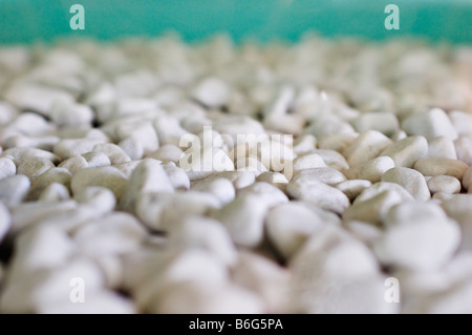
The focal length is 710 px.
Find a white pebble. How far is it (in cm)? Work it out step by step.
Location: (417, 236)
Endpoints: (376, 244), (459, 232)
Apparent size = √((459 − 376)² + (244 − 232)²) = 84 px
Actual size ≈ 2.7 cm
Distance = focal length × actual size / apparent size = 710 × 2.7 / 84 = 22.8 cm
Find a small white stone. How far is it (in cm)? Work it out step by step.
Location: (207, 299)
Endpoints: (156, 298), (262, 301)
Apparent size = √((262 − 156)² + (301 − 298)²) = 106 px
Actual size ≈ 3.1 cm
Distance = focal length × actual size / apparent size = 710 × 3.1 / 106 = 20.8 cm
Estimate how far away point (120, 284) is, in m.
0.22
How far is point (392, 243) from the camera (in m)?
0.22
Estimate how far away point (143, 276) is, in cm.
21.9
